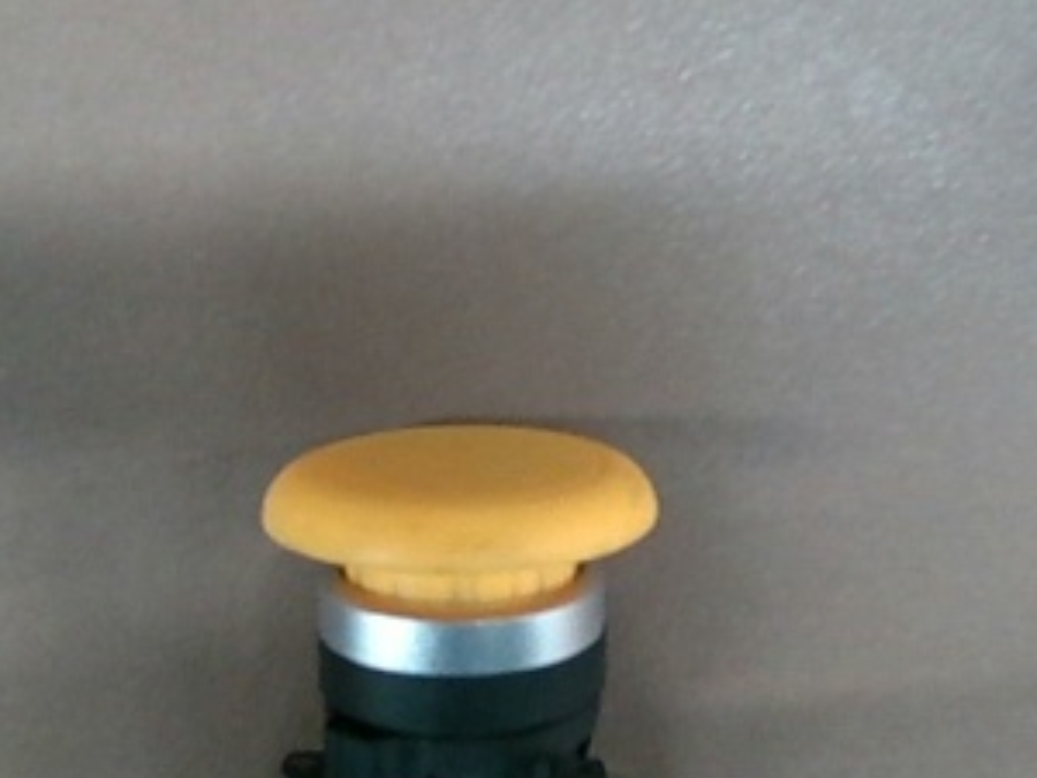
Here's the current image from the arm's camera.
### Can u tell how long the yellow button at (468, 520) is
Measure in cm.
4.0 cm

